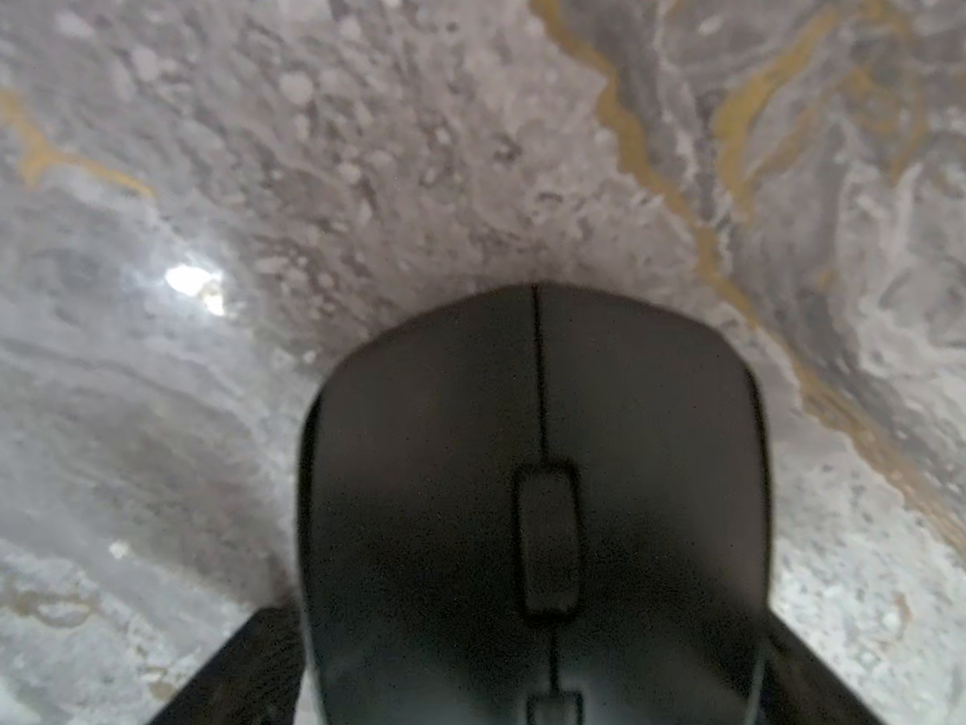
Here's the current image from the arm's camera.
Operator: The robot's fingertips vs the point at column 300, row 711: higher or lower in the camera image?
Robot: higher
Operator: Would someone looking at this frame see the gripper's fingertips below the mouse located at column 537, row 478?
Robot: yes
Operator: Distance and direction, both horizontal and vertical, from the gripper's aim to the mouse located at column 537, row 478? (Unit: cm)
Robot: right 0.3 cm, then up 4.5 cm
